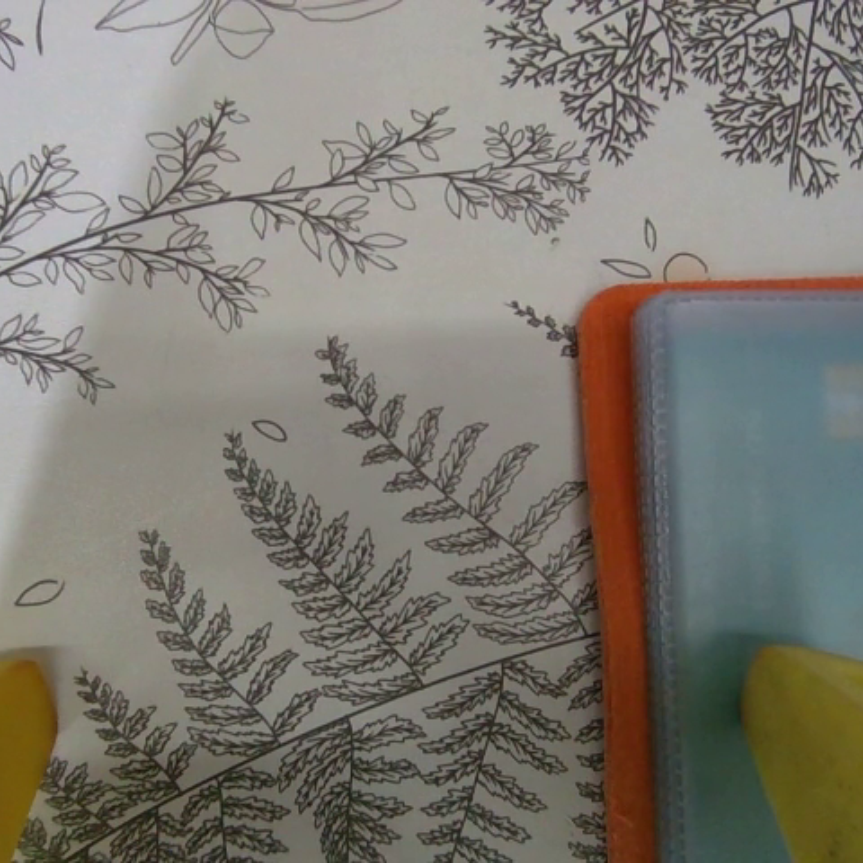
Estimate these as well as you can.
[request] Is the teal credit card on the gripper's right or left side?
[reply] right
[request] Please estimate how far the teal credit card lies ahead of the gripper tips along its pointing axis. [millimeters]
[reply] 18
